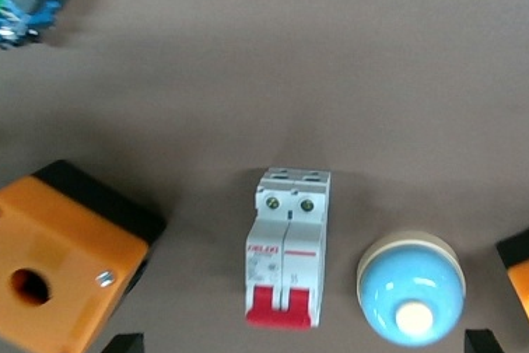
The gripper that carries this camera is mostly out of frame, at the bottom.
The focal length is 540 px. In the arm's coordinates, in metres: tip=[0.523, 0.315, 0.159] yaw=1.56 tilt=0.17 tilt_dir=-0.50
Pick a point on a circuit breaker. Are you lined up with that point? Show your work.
Circuit breaker: pixel (287, 248)
Spot straight below the gripper: (340, 176)
Gap right in the image ≈ -0.021 m
Gap up in the image ≈ -0.015 m
Image right, in the arm's axes = (cos(yaw), sin(yaw)) = (cos(1.56), sin(1.56)) = (0.011, 1.000)
Image up, in the arm's axes = (-sin(yaw), cos(yaw)) = (-1.000, 0.011)
Move = gap right × image right + gap up × image up = -0.021 × (0.011, 1.000) + (-0.015) × (-1.000, 0.011) = (0.015, -0.021) m
New position = tip + move = (0.523, 0.315) + (0.015, -0.021) = (0.538, 0.294) m
Length of the move = √(0.015² + (-0.021)²) = 0.026 m
Lined up (within 0.02 m)? 0.026 ≥ 0.02, so no
